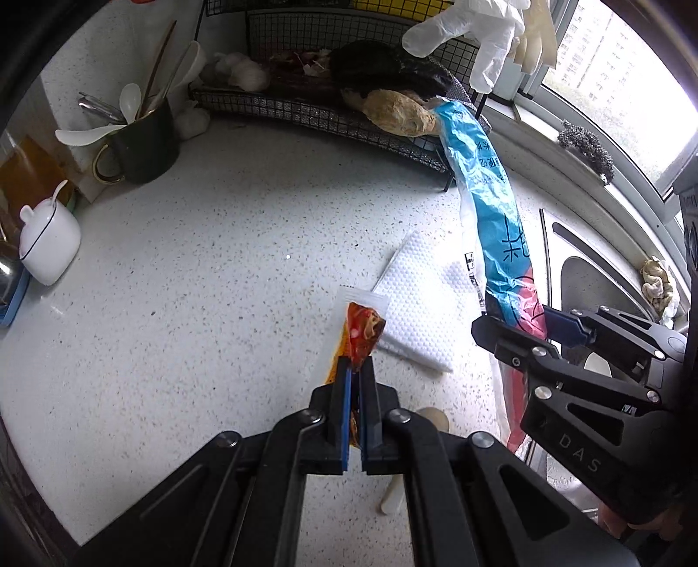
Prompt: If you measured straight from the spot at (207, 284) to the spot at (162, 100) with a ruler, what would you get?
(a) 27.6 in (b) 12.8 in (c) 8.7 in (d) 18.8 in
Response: c

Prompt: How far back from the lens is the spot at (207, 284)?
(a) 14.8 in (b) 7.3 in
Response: b

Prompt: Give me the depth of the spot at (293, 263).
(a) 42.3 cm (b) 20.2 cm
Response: b

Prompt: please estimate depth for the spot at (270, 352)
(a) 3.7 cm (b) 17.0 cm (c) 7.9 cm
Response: b

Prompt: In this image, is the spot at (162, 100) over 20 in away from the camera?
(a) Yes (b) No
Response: b

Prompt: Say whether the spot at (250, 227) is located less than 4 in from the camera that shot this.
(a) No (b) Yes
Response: a

